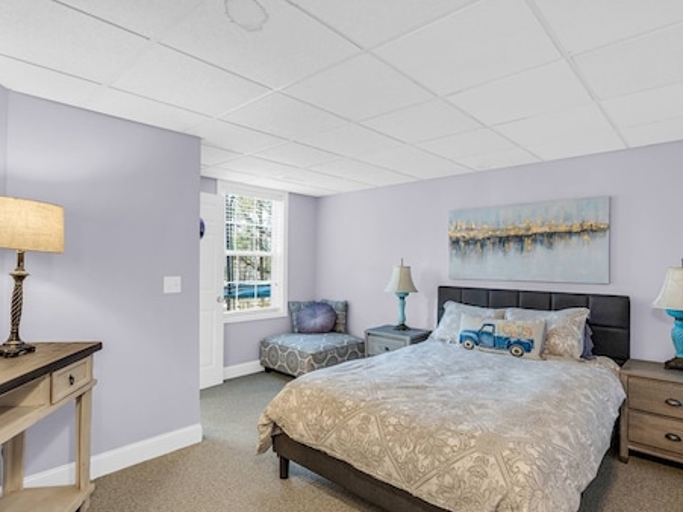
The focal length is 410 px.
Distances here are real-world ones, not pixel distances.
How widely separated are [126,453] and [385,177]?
137 inches

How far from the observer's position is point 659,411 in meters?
2.74

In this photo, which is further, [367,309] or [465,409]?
[367,309]

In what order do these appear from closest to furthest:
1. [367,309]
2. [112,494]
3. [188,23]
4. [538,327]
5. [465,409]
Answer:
[188,23]
[465,409]
[112,494]
[538,327]
[367,309]

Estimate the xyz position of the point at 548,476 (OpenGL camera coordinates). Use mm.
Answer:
(866, -921, -1670)

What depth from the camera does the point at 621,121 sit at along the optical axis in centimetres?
280

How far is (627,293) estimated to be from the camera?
11.0ft

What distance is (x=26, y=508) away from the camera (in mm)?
2178

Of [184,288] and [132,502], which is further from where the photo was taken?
[184,288]

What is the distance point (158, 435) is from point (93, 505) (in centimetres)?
65

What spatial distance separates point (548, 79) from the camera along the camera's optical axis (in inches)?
86.4

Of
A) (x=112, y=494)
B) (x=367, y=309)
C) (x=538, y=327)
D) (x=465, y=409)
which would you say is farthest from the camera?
(x=367, y=309)

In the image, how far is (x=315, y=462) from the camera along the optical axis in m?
2.46

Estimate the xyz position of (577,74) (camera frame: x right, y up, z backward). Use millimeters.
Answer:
(1242, 948, -2147)

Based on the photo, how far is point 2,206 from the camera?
6.75ft

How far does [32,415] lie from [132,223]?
4.69ft

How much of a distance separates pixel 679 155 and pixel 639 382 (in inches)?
70.1

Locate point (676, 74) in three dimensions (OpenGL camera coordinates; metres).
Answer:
(1.74, 0.94, -2.11)

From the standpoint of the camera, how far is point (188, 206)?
323cm

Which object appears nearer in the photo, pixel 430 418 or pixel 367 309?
pixel 430 418

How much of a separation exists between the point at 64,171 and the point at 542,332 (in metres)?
3.58

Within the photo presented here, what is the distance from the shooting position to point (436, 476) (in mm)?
1832

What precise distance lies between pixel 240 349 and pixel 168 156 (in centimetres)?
276
